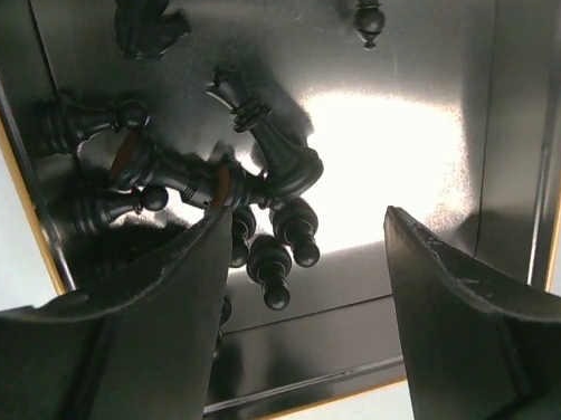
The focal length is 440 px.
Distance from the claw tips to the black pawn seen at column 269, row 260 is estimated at 5.8cm.
